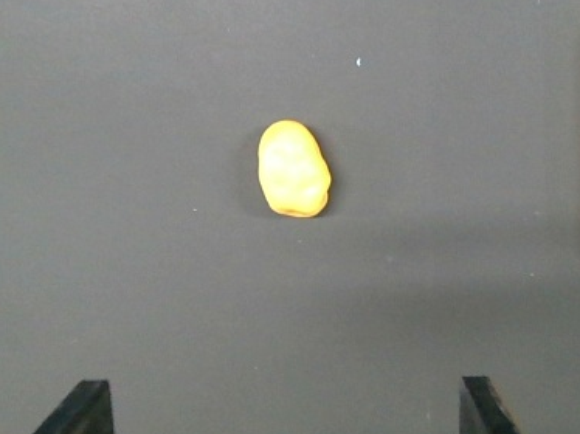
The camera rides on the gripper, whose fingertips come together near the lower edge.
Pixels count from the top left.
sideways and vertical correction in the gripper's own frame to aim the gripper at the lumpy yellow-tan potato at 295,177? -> The in-plane displacement from the gripper axis to the lumpy yellow-tan potato at 295,177 amounts to 1.9 cm to the left and 4.0 cm up.
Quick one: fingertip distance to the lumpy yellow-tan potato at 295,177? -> The fingertips are 40.3 cm from the lumpy yellow-tan potato at 295,177.
